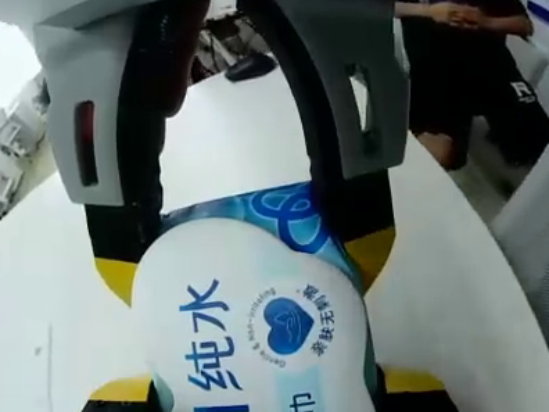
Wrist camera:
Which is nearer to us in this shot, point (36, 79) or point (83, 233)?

Should be point (83, 233).

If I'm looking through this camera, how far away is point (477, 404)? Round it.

About 15 cm from the camera.

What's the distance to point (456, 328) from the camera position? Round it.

Its depth is about 20 cm.

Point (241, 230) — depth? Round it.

About 9 cm from the camera.

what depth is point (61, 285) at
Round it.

It's about 35 cm away.

